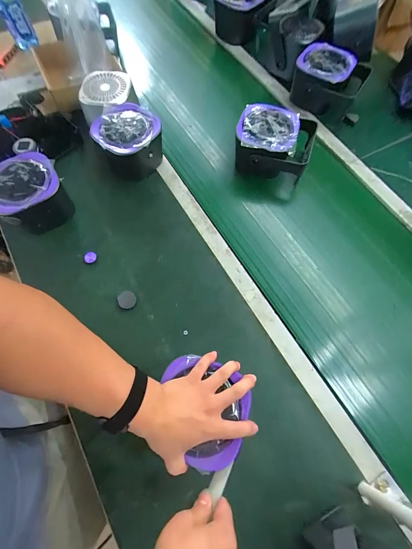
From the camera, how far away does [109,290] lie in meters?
0.574

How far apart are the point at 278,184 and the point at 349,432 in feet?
1.822

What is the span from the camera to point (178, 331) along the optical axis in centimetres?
53.9

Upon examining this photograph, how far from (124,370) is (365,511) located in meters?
0.475

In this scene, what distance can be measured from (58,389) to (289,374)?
1.307 ft

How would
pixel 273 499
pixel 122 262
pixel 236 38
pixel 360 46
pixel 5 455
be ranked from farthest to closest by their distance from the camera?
pixel 236 38 → pixel 360 46 → pixel 122 262 → pixel 273 499 → pixel 5 455

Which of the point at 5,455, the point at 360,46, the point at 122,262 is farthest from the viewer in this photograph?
the point at 360,46

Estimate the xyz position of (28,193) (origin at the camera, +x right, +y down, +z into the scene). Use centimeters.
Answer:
(-35.4, -16.1, 52.5)

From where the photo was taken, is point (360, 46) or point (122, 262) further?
point (360, 46)

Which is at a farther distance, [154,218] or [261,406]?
[154,218]

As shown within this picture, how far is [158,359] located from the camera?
1.711 ft

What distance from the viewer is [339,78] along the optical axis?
0.711 m

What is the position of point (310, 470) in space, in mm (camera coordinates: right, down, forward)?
(181, 337, 456)

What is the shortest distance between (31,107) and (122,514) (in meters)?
0.911

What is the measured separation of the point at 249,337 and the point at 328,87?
720mm

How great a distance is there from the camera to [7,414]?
1.475 ft

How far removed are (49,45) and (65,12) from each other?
171 mm

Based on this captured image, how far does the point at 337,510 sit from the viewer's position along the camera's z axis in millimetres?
433

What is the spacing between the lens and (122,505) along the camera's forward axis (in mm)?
454

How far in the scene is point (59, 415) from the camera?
0.530m

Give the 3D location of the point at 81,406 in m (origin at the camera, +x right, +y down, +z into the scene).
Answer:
(-0.132, 0.140, 0.280)

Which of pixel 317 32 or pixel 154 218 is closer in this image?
pixel 154 218

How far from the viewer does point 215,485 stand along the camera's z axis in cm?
35.3
